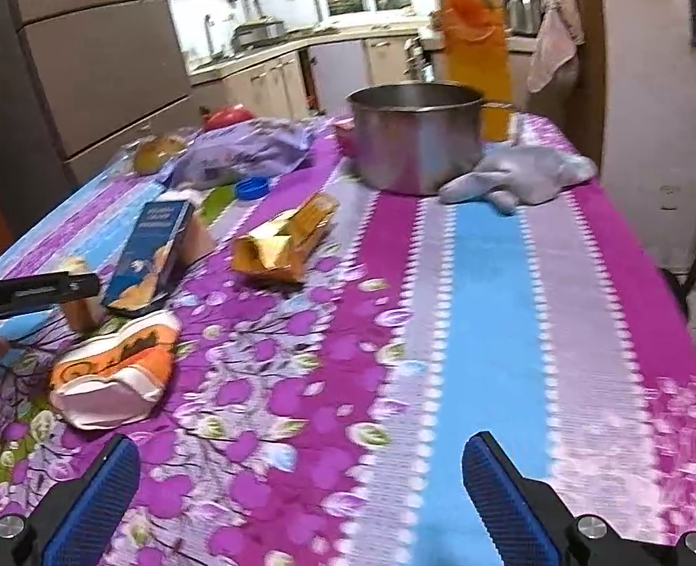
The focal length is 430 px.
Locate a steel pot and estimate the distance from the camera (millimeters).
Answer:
[415, 136], 367 millimeters

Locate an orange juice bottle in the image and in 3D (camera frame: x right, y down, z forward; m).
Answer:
(470, 17), at (0.153, -0.316, 0.424)

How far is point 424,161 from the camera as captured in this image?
38.0cm

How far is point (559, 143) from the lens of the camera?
51.7 cm

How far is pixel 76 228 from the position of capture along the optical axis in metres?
0.485

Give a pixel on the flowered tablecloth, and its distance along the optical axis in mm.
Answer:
(477,275), 294 mm

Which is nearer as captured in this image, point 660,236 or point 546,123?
point 546,123

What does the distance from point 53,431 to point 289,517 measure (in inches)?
6.65

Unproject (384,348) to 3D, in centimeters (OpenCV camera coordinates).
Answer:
(2.2, 3.8, 24.7)

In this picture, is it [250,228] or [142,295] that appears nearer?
[142,295]

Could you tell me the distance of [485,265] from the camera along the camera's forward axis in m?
0.302

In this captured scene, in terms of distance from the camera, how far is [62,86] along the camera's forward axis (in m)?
0.732

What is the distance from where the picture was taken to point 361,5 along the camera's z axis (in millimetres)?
2983

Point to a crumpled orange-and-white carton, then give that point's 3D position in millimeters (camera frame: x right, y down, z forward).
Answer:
(115, 379), at (-121, 50, 197)

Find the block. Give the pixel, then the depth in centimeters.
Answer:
[78, 311], 28.8 centimeters

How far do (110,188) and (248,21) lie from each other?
119.07 inches

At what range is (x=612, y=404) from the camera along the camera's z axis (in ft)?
0.628

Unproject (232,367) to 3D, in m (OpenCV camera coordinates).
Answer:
(-0.069, 0.051, 0.248)

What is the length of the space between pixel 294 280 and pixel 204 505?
168 mm

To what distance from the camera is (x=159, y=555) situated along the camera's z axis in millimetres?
150

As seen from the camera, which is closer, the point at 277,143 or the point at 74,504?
the point at 74,504

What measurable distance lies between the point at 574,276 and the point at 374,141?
0.219m
